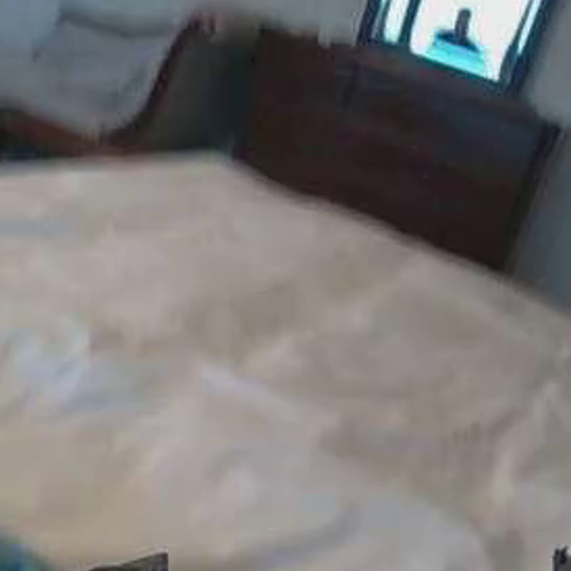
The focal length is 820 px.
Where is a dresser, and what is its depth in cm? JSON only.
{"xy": [360, 127], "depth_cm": 300.1}
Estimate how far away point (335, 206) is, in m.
3.09
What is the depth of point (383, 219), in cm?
305.0
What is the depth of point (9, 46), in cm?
378.7
